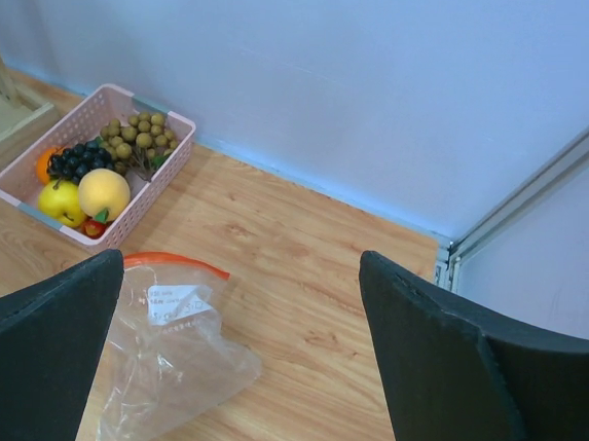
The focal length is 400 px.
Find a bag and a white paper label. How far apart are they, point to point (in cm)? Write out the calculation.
Bag: pixel (176, 369), depth ≈ 51.8 cm
White paper label: pixel (172, 302), depth ≈ 53.4 cm
Gap in the image plane ≈ 8.4 cm
Depth gap = 53.4 - 51.8 = 1.6 cm
Total distance = √(gap in the image plane² + depth gap²) = √(8.4² + 1.6²) = 8.6 cm
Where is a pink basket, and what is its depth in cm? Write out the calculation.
Position in the image: (16, 185)
Opposite edges: (53, 126), (151, 204)
Size in the image = √((151 - 53)² + (204 - 126)²) = 125 px
Physical size ≈ 22.1 cm
Depth = focal length · physical size / size in the image = 400 · 22.1 / 125 = 70.7 cm
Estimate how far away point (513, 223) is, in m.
0.659
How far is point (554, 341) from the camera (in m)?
0.069
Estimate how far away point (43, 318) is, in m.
0.095
